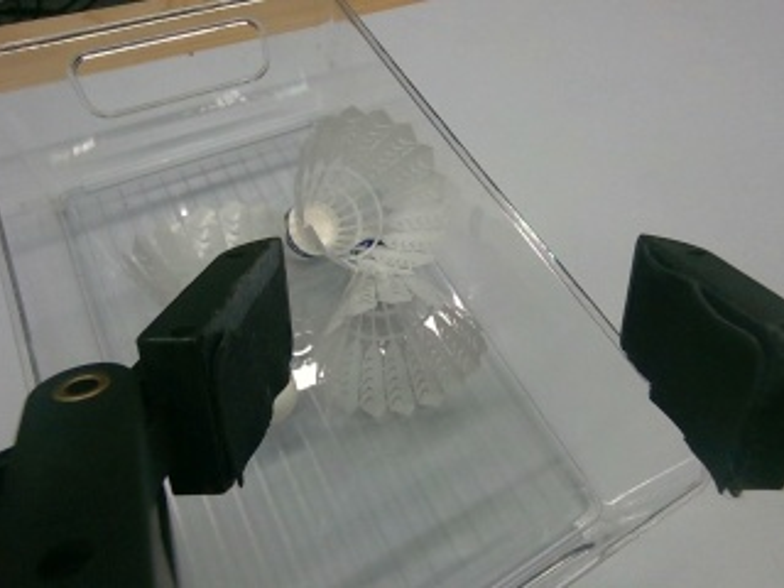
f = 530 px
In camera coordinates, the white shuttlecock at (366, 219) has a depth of 22.7 cm.
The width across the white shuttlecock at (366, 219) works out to 5.9 cm.
